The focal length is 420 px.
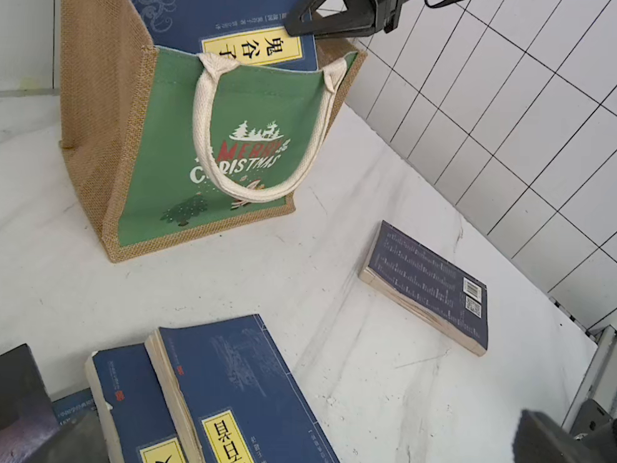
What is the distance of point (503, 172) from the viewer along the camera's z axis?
78.7 cm

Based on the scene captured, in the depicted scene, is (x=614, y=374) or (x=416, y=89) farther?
(x=416, y=89)

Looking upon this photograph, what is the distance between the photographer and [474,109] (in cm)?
79.2

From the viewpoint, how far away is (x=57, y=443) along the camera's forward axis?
0.083m

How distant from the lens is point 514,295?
68.3 centimetres

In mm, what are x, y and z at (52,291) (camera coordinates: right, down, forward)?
(-235, 50, 387)

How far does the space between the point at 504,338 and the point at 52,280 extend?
1.844ft

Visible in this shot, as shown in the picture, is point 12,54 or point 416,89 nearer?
point 12,54

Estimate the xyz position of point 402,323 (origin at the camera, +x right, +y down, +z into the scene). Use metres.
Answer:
(0.118, 0.106, 0.543)

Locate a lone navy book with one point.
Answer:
(427, 293)

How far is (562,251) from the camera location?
0.754m

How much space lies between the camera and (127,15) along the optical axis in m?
0.292

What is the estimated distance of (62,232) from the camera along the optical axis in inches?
16.80

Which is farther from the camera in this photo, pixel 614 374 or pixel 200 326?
pixel 614 374

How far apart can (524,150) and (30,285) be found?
75.7 cm

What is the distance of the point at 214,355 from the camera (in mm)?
386

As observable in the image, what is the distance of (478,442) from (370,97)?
68.7 cm

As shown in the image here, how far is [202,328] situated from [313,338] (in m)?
0.135

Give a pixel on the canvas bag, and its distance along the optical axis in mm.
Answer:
[265, 109], 388 mm
